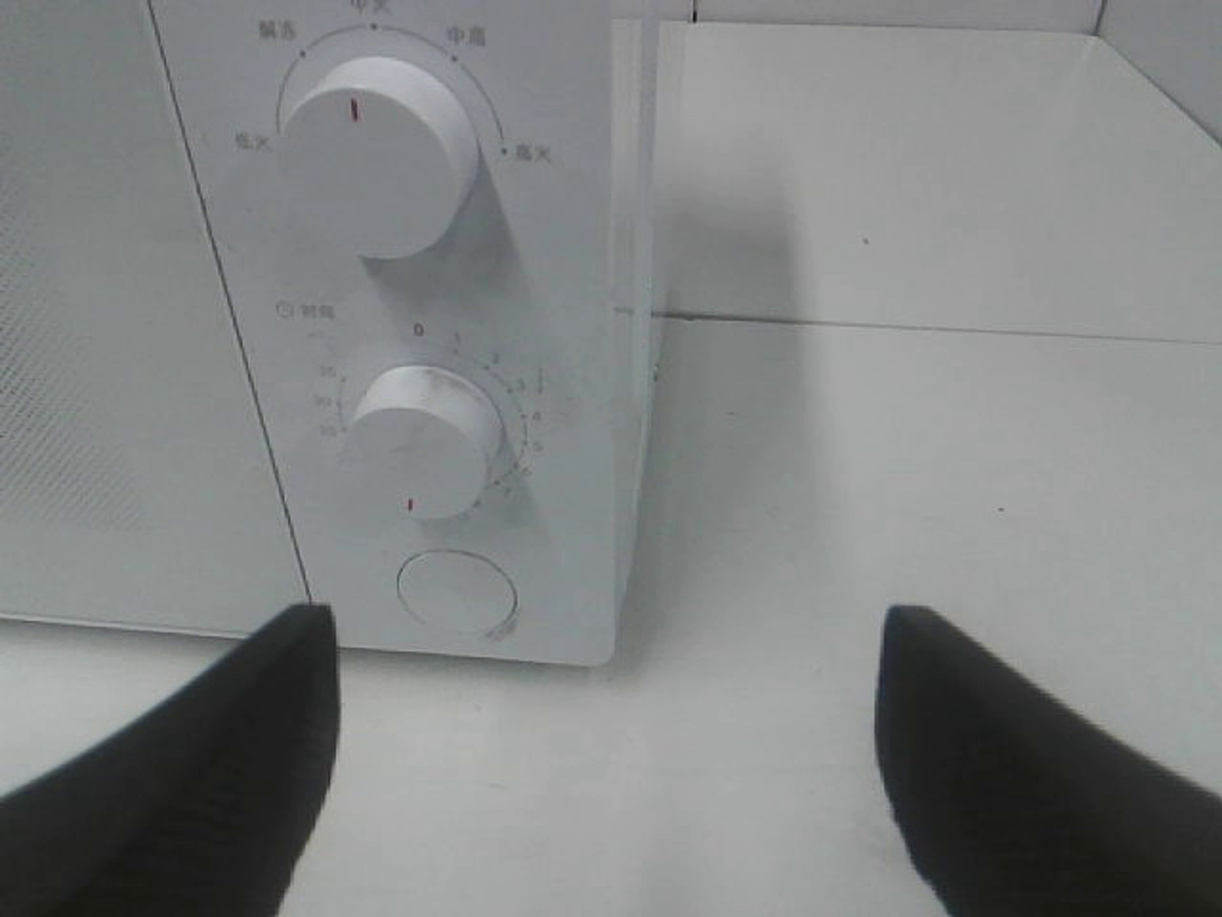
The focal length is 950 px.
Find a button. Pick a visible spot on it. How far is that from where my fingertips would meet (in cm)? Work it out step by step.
Where the fingertips would meet: pixel (613, 670), depth: about 12.0 cm
Button: pixel (453, 593), depth: about 28.3 cm
Ahead = object depth - fingertip depth = 28.3 - 12.0 = 16.3 cm
Right of the fingertips: about -4.7 cm
Down from the fingertips: about 1.9 cm
Straight-line distance = sqrt(ahead^2 + right^2 + down^2) = sqrt(16.3^2 + (-4.7)^2 + 1.9^2) = 17.1 cm
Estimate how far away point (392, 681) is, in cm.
31.1
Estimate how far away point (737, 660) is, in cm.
31.8
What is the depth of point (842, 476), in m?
0.398
